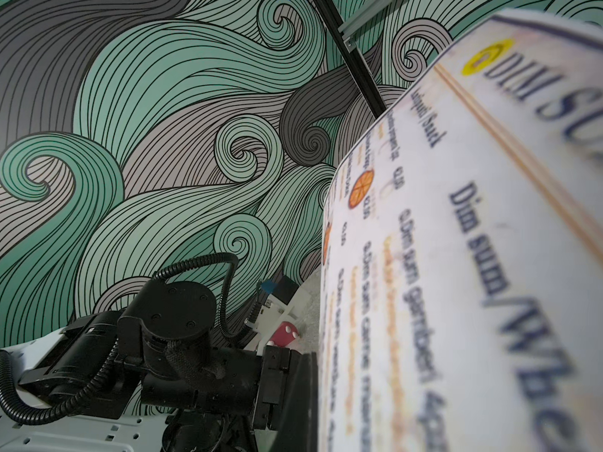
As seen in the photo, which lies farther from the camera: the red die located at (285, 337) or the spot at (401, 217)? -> The red die located at (285, 337).
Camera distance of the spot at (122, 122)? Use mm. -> 519 millimetres, roughly.
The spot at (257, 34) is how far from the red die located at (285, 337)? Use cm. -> 64.2 centimetres or so.
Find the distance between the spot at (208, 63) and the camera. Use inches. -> Maybe 22.1 inches.
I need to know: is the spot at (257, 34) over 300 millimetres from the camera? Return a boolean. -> True
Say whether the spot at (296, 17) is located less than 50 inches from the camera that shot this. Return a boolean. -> True
